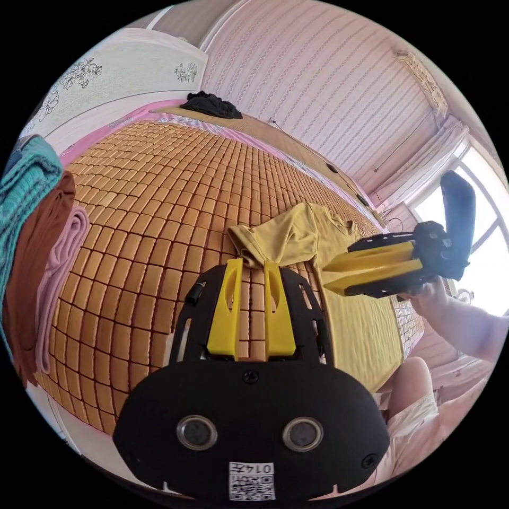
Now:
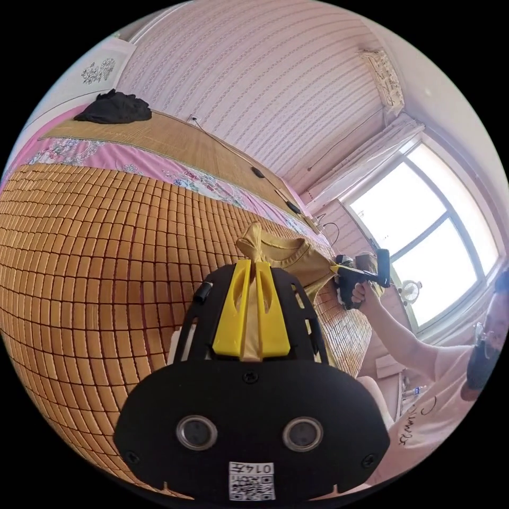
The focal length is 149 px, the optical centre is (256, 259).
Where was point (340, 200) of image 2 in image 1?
[406, 202]
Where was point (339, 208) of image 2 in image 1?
[405, 210]
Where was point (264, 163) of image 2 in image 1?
[335, 162]
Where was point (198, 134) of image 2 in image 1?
[279, 133]
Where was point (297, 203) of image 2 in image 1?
[365, 198]
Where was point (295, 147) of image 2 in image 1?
[362, 149]
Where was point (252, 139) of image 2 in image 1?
[324, 140]
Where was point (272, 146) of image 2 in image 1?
[341, 147]
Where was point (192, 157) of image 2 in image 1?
[286, 149]
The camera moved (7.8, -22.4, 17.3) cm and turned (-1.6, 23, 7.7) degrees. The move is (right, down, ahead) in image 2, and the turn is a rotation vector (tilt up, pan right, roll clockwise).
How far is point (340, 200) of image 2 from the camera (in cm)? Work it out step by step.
Match in image 1: (406, 202)
Lens distortion: too large to triangulate
Depth by eye ~ 180.0 cm
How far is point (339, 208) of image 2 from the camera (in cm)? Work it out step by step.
Match in image 1: (405, 210)
Lens distortion: too large to triangulate
Depth by eye ~ 176.3 cm
